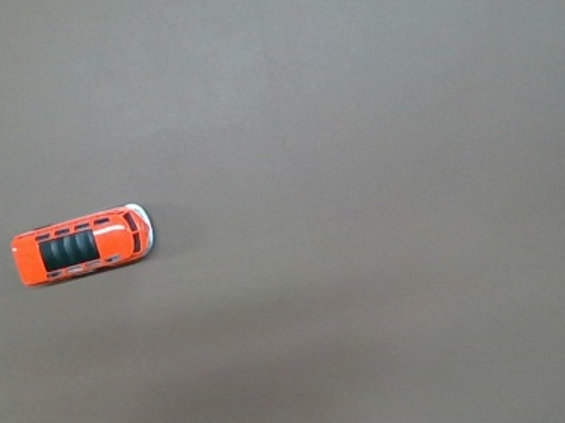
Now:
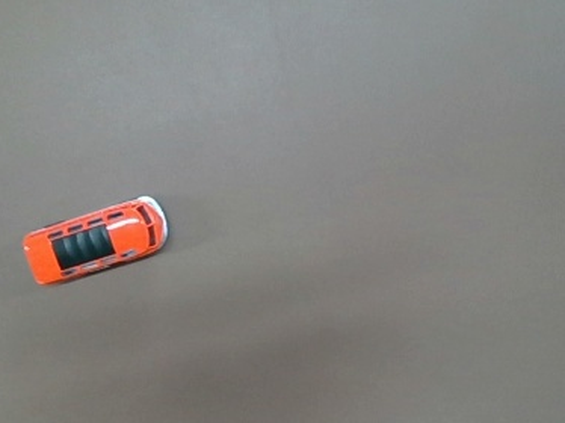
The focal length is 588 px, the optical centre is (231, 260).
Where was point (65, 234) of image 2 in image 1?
[52, 238]
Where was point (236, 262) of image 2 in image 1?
[219, 271]
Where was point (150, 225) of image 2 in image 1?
[135, 232]
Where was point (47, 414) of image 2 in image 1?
[28, 414]
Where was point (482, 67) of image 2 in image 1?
[466, 91]
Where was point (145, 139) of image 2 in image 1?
[135, 148]
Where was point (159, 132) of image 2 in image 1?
[149, 141]
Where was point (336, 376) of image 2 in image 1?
[314, 389]
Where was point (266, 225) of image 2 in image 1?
[250, 237]
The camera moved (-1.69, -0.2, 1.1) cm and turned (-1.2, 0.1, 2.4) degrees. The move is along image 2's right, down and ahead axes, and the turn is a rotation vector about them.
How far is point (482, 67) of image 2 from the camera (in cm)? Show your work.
Match in image 1: (466, 91)
Lens distortion: small
With the camera's turn undone = (466, 91) rotated by (1.2, -0.1, -2.4) degrees = (459, 68)
Shift in x = 459 - 482 = -23 px
Pixels from centre = 459 - 231 = 228 px
Depth = (focal length × move right - pixels from centre × move ahead) / shift = (588 × (-1.69) - 228 × 1.1) / (-23) = (-993.72 - 250.8) / (-23) = -1244.52 / (-23) = 54.1 cm
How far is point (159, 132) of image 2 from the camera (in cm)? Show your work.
Match in image 1: (149, 141)
Lens distortion: small
With the camera's turn undone = (149, 141) rotated by (1.2, -0.1, -2.4) degrees = (142, 132)
Shift in x = 142 - 159 = -17 px
Pixels from centre = 142 - 231 = -89 px
Depth = (focal length × move right - pixels from centre × move ahead) / shift = (588 × (-1.69) - (-89) × 1.1) / (-17) = (-993.72 - (-97.9)) / (-17) = -895.82 / (-17) = 52.7 cm
